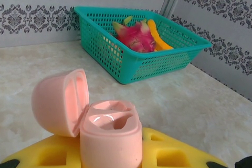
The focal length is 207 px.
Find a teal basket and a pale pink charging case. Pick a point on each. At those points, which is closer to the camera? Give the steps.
Teal basket: at (104, 49), depth ≈ 49.0 cm
Pale pink charging case: at (110, 148), depth ≈ 5.9 cm
Depths: 5.9 < 49.0
Answer: pale pink charging case
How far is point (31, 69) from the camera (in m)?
0.444
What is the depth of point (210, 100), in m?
0.539
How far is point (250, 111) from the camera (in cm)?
54.7
